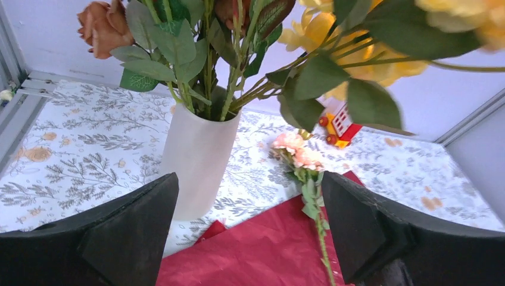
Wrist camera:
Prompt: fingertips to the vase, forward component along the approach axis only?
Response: approx. 0.103 m

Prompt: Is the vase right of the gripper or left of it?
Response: left

